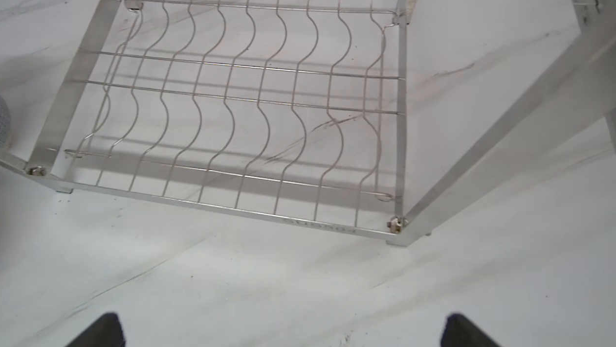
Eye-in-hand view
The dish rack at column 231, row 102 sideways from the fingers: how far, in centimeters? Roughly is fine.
6 cm left or so.
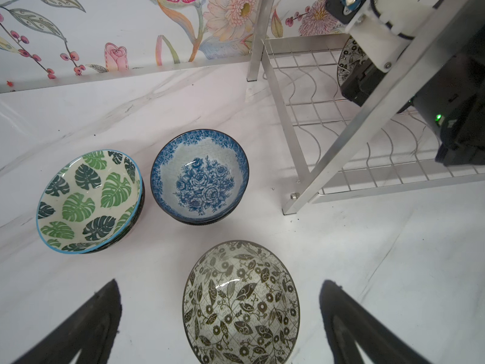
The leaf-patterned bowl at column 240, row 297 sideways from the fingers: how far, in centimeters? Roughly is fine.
2 cm right or so.
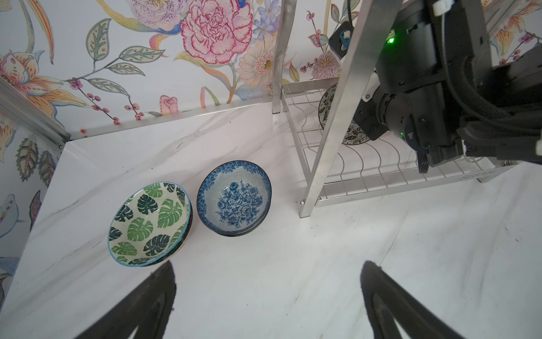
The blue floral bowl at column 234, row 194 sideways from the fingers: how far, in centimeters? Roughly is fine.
6 cm left or so.
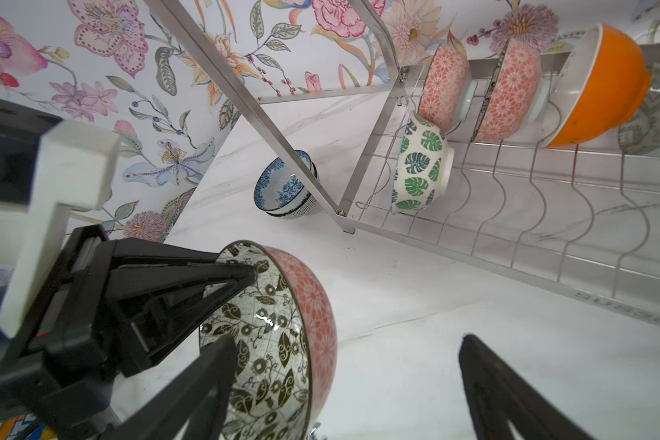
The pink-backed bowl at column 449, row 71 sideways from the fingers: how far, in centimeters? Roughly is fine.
12 cm right or so.
